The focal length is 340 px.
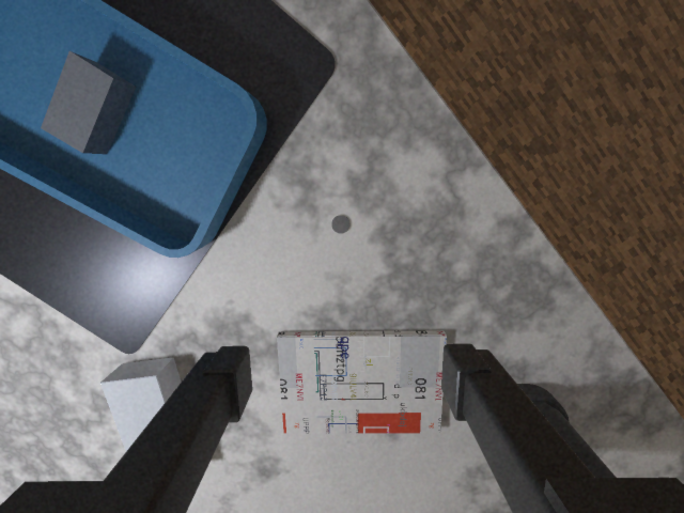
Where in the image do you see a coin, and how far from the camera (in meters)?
(340, 224), 0.341 meters

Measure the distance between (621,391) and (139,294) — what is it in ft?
1.77

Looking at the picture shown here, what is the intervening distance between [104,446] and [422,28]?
3.845 ft

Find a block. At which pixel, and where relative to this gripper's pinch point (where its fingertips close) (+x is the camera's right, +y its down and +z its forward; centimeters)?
(87,105), offset (-21.3, -16.4, 16.6)

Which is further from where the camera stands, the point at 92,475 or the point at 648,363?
the point at 648,363

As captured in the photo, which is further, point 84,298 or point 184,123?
point 84,298

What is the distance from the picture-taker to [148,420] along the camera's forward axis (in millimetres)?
363

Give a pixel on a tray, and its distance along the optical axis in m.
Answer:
[152,136], 0.320 m

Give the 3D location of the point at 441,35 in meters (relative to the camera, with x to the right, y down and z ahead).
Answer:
(0.287, -0.635, 0.988)

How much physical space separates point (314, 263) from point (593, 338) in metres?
0.31

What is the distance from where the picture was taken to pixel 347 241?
1.138ft

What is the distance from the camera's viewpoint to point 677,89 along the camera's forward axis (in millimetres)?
1011

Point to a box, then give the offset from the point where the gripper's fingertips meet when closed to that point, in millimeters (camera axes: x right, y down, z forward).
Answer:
(139, 393), offset (-211, 103, 235)

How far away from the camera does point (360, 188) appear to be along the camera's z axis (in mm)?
334

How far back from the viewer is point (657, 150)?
1.05 m

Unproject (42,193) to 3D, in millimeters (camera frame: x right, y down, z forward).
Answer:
(-296, -62, 339)

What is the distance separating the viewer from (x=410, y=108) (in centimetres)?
31.4

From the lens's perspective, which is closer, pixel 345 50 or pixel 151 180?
pixel 345 50

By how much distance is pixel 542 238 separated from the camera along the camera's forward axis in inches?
13.48

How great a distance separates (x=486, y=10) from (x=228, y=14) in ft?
3.19

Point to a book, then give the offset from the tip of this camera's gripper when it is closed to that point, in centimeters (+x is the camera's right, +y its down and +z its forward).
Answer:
(361, 382), offset (2.0, 9.8, 25.6)

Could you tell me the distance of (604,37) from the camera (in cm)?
98.2
